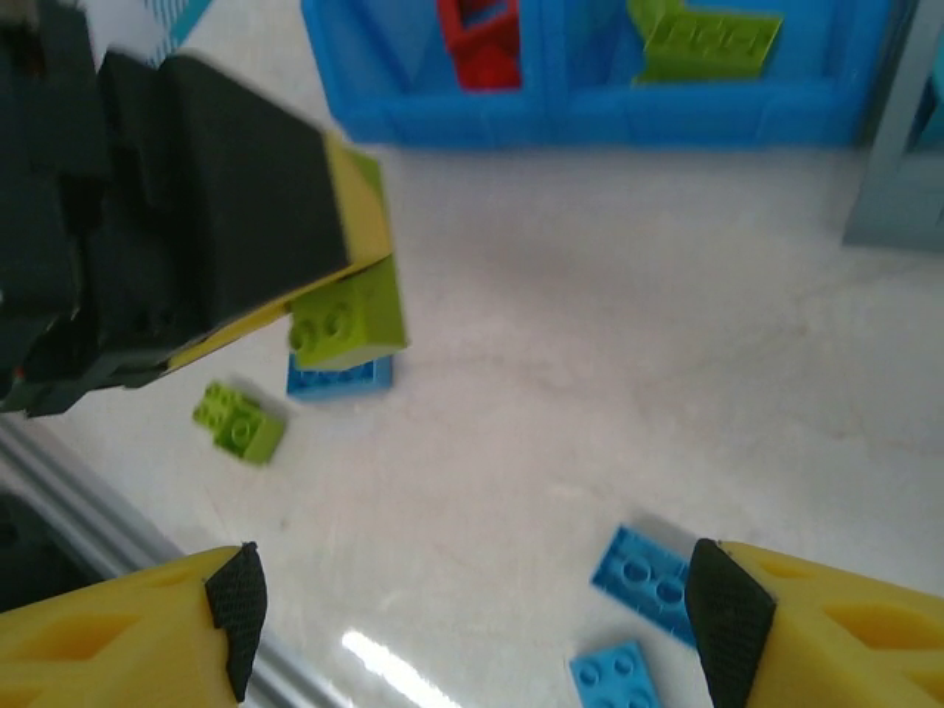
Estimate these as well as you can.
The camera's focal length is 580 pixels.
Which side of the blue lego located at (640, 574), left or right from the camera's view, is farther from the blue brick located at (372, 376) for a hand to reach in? right
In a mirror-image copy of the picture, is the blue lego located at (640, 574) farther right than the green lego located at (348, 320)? no
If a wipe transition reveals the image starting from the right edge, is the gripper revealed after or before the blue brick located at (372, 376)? before
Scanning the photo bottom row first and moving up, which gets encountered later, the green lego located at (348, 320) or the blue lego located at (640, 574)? the green lego
